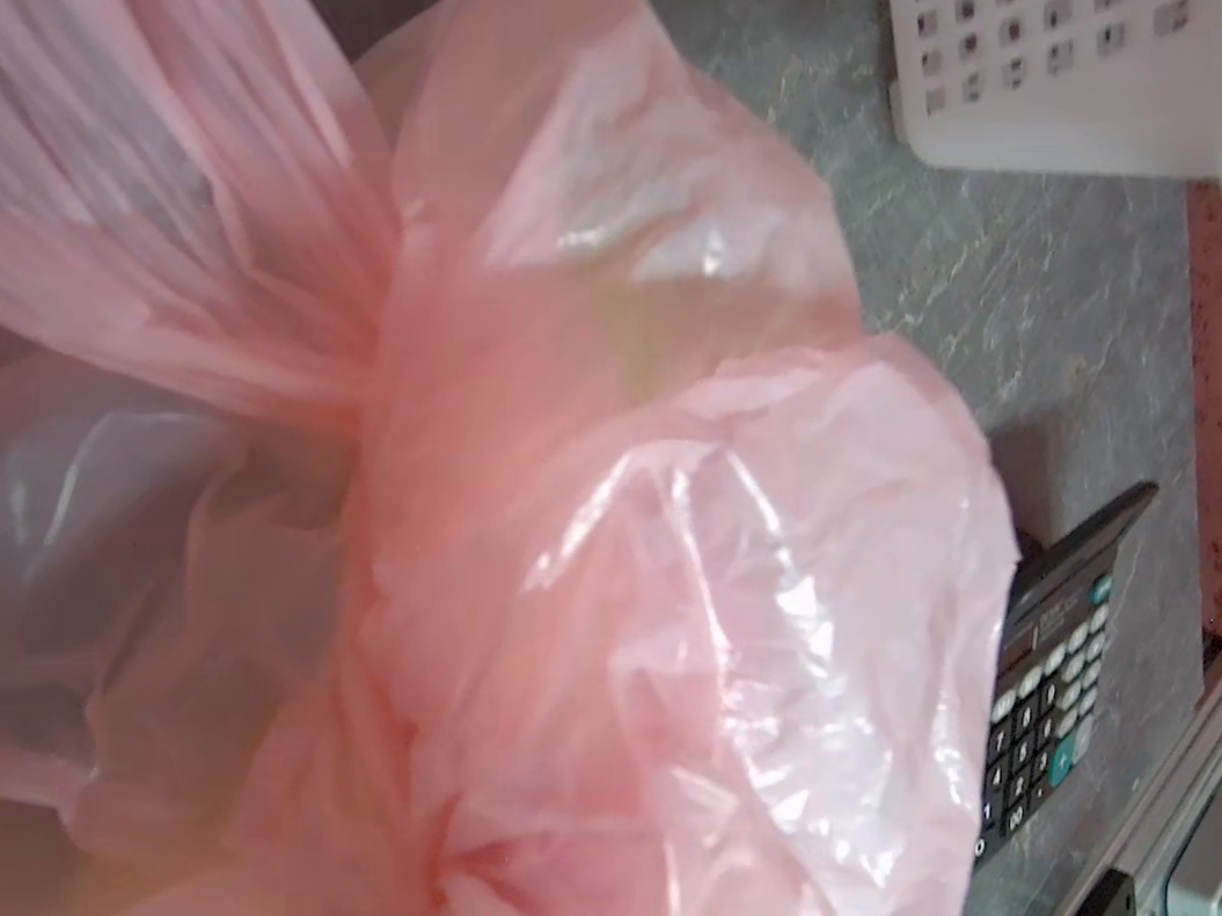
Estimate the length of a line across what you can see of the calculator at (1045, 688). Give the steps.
True size: about 14.0 cm
Edges: (1006, 840), (1090, 518)
Apparent size = sqrt((1090 - 1006)^2 + (840 - 518)^2) = 333 px
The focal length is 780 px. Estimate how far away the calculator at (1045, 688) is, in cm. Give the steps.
Depth = focal length * true size / apparent size = 780 * 14.0 / 333 = 32.8 cm
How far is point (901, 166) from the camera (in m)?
0.278
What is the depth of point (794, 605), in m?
0.075
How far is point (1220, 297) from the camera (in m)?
0.483
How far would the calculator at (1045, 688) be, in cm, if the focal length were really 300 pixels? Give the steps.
Depth = focal length * true size / apparent size = 300 * 14.0 / 333 = 12.6 cm
